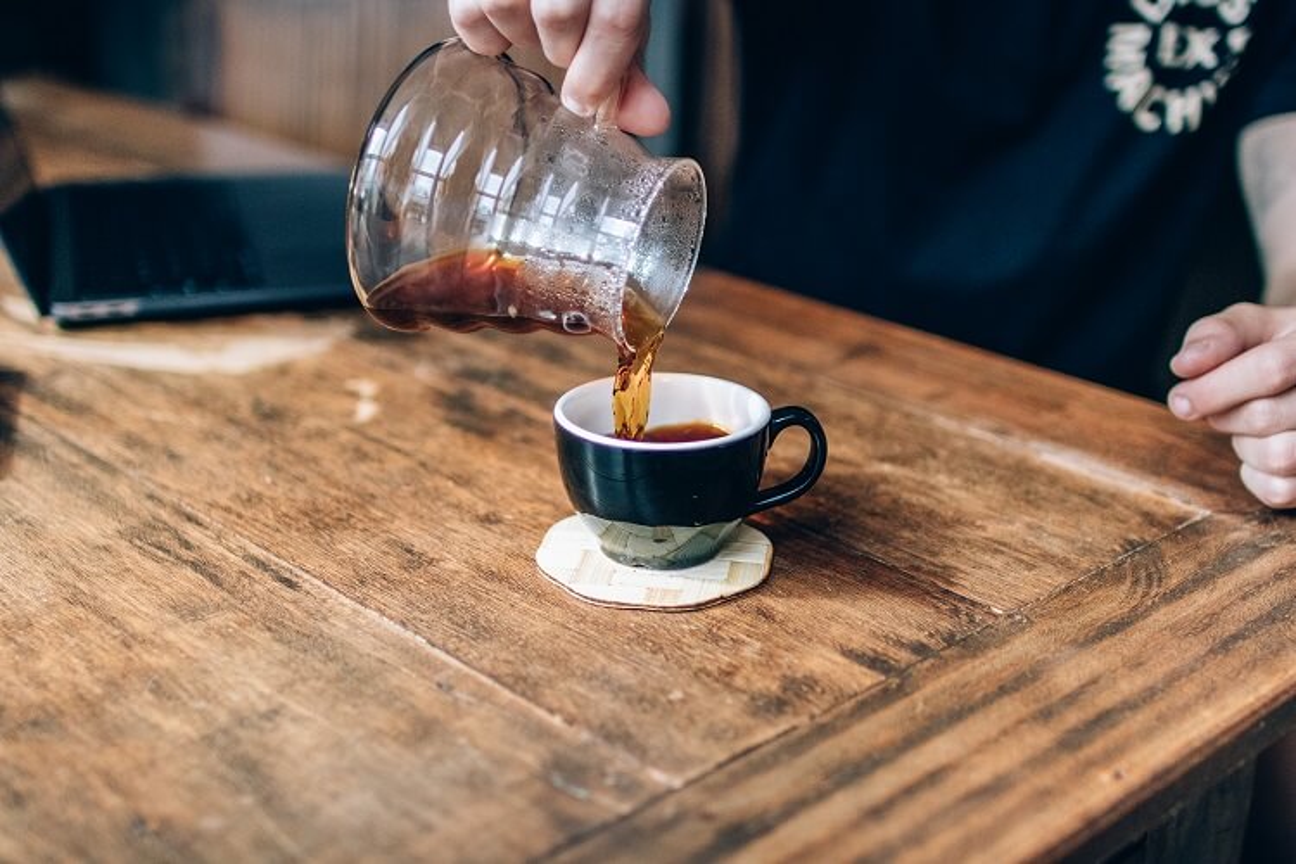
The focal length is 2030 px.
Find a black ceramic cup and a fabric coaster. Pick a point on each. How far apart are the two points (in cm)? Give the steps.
Black ceramic cup: at (678, 476), depth ≈ 84.5 cm
Fabric coaster: at (647, 584), depth ≈ 86.5 cm
Gap across the image ≈ 4.9 cm
Depth gap = 86.5 - 84.5 = 2.0 cm
Distance = √(gap across the image² + depth gap²) = √(4.9² + 2.0²) = 5.3 cm
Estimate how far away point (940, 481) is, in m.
0.984
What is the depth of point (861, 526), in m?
0.934
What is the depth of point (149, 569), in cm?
87.2
